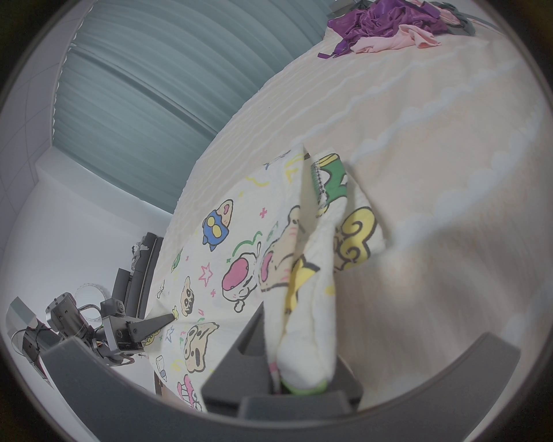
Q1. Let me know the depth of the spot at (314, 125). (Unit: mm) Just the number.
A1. 165

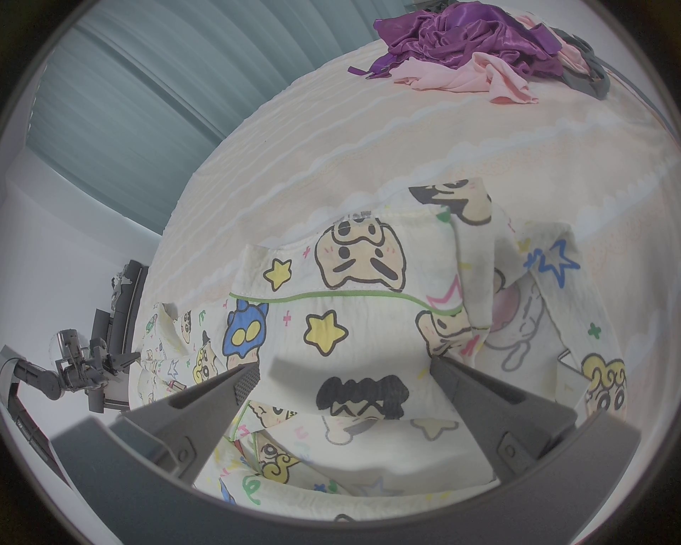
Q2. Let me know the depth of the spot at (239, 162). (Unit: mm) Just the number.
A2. 352

